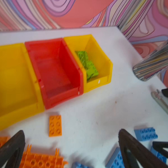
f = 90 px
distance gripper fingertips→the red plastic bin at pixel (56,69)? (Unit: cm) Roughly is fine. 27
